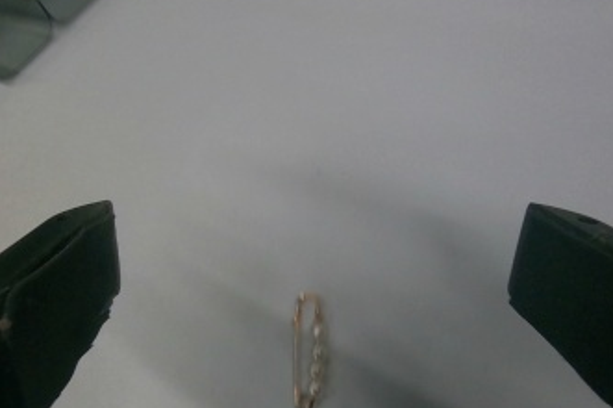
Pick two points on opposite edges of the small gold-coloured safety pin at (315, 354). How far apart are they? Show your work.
Physical span: about 1.2 cm
Endpoints: (293, 354), (328, 354)
Span in pixels = 328 - 293 = 35 px
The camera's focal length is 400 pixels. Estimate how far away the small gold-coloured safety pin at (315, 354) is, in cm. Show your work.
Depth = focal length * physical span / span in pixels = 400 * 1.2 / 35 = 13.7 cm
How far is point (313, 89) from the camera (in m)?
0.197
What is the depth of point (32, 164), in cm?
21.8
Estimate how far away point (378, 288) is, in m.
0.139
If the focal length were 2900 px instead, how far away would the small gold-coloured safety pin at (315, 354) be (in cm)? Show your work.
Depth = focal length * physical span / span in pixels = 2900 * 1.2 / 35 = 99.4 cm
